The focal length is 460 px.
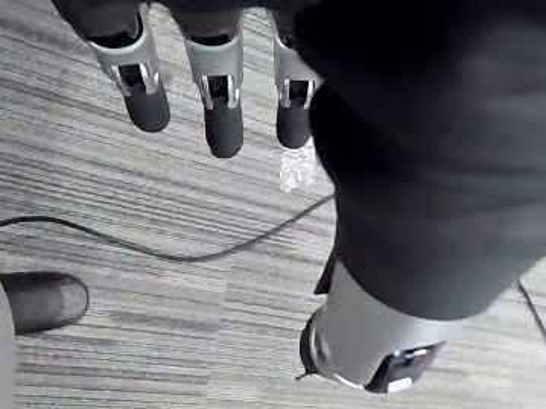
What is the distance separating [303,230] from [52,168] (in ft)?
1.149

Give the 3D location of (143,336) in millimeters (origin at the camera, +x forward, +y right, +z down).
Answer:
(600, -168, 172)

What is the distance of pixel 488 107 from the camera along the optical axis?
6.4 cm

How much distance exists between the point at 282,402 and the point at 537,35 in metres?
0.682

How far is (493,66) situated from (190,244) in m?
0.591

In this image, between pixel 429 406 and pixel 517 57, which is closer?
pixel 517 57

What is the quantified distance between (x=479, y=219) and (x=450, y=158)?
0.018 metres

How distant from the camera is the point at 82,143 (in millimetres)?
594

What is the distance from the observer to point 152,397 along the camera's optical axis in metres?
0.598

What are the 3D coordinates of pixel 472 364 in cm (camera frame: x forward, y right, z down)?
(81.6, 35.4, 28.5)

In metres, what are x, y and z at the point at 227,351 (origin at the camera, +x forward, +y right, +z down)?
(0.638, -0.064, 0.205)

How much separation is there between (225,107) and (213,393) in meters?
0.539

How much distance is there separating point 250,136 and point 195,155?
0.284ft

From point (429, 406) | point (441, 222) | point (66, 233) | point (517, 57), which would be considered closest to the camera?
point (517, 57)

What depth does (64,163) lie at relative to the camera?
23.03 inches

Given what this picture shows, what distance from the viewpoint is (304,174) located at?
0.705 meters

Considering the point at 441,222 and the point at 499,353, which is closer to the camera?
the point at 441,222

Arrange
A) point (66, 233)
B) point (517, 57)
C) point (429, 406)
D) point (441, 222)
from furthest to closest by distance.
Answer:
point (429, 406)
point (66, 233)
point (441, 222)
point (517, 57)

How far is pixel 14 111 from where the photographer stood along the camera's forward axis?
567mm

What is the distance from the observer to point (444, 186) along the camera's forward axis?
0.078 metres

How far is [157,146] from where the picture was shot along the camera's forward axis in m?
0.627

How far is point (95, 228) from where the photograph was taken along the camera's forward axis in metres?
0.589

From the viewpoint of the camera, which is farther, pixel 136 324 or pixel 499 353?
pixel 499 353
